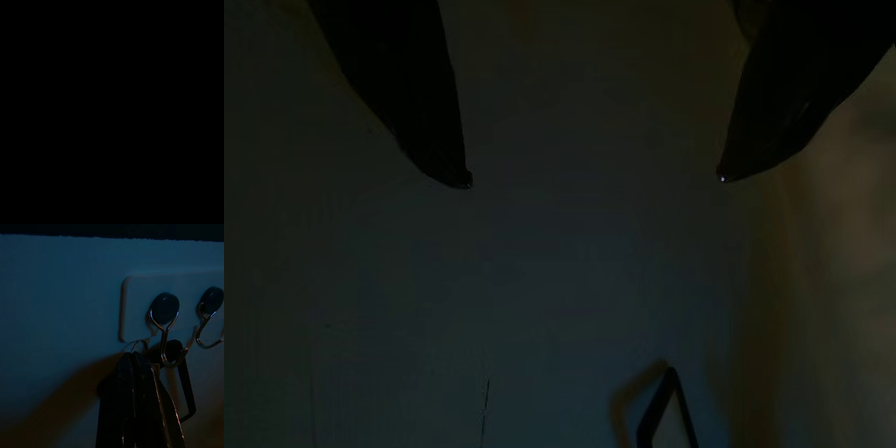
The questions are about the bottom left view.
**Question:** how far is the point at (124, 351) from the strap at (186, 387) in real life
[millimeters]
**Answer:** 76 mm

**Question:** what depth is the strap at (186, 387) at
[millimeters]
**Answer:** 156 mm

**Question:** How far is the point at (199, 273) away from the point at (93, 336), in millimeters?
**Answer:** 77 mm

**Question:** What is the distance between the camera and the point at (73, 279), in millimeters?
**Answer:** 85 mm

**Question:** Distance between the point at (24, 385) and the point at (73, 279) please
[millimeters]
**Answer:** 60 mm

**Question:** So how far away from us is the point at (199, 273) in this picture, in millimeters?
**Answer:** 115 mm

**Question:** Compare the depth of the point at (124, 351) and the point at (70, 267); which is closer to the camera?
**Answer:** the point at (70, 267)

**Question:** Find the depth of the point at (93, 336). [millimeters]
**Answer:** 103 mm

